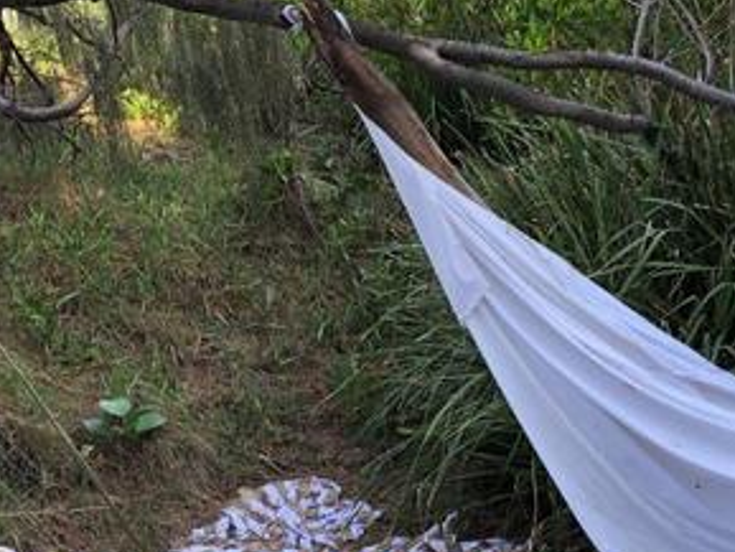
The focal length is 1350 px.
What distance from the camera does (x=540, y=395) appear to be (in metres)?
3.09

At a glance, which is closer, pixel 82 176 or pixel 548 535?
pixel 548 535

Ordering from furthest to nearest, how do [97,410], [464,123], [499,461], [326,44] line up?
[464,123] > [97,410] > [499,461] > [326,44]

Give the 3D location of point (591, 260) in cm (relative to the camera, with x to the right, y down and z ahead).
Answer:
(65, -4, 388)

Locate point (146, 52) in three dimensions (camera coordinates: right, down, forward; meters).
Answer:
(-0.70, -0.71, 4.40)

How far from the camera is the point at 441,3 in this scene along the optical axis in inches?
240

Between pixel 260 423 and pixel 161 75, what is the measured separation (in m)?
1.33

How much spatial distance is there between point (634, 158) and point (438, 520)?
4.05ft

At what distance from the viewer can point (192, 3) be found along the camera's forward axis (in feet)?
12.1

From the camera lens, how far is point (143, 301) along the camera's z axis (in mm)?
5524

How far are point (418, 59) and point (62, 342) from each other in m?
2.19

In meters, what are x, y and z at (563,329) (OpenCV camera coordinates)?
(0.44, 0.12, 3.04)

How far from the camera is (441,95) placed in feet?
19.6

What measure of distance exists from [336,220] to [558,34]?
1.36 meters

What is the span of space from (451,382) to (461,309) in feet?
3.28

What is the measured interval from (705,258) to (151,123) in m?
3.95

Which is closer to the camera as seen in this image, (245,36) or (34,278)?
(245,36)

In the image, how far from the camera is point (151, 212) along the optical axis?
608cm

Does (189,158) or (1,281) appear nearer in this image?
(1,281)

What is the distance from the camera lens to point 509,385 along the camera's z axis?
3.16 meters

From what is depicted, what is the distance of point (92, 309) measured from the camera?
5382 mm

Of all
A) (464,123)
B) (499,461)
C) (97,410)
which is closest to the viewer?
(499,461)

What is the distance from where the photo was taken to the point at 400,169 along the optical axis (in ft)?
10.7
